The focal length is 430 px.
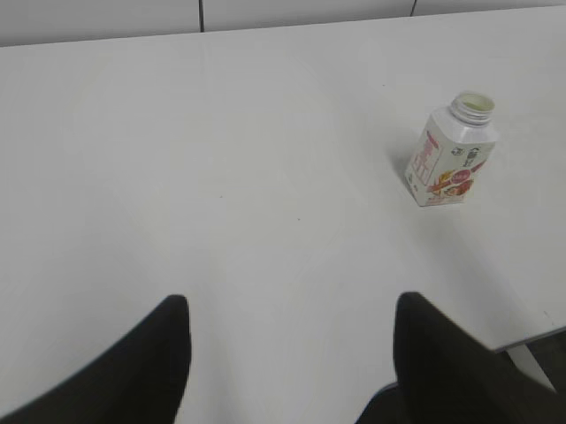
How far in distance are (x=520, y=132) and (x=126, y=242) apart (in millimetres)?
450

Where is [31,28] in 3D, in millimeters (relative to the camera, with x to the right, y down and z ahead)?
(-326, -219, 569)

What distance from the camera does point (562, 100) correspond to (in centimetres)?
56.1

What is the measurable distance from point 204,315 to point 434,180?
0.773 feet

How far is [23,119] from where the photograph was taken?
48.0 centimetres

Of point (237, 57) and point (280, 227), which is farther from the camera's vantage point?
point (237, 57)

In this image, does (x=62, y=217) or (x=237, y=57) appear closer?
(x=62, y=217)

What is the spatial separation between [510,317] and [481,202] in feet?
0.410

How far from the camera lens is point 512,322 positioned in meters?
0.348

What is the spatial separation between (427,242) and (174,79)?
0.360m

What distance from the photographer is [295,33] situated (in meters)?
0.639

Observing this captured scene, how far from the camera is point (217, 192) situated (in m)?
0.425

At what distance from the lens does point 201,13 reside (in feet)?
2.028

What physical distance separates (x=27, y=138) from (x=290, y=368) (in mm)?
360

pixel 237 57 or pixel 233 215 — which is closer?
pixel 233 215

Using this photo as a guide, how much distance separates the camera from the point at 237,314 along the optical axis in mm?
341

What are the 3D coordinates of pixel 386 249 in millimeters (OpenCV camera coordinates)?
(92, 47, 391)

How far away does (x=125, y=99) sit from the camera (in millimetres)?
513

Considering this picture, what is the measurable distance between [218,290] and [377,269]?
136 millimetres

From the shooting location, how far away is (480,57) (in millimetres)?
619

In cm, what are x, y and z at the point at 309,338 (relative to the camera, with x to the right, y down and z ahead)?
(2.0, 10.7, 33.1)
